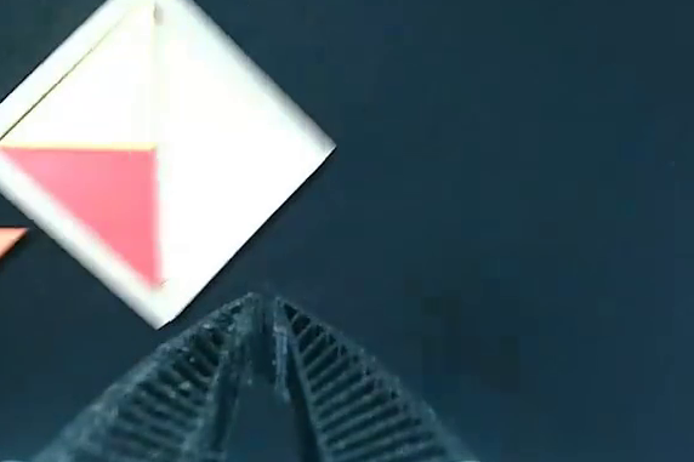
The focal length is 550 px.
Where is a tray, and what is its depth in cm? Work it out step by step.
Location: (283, 130)
Edge pixels: (52, 53), (243, 245)
Apparent size = sqrt((243 - 52)^2 + (245 - 53)^2) = 271 px
Physical size ≈ 12.2 cm
Distance = focal length * physical size / apparent size = 550 * 12.2 / 271 = 24.8 cm
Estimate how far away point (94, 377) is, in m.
0.268
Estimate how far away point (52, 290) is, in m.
0.259
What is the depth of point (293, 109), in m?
0.271
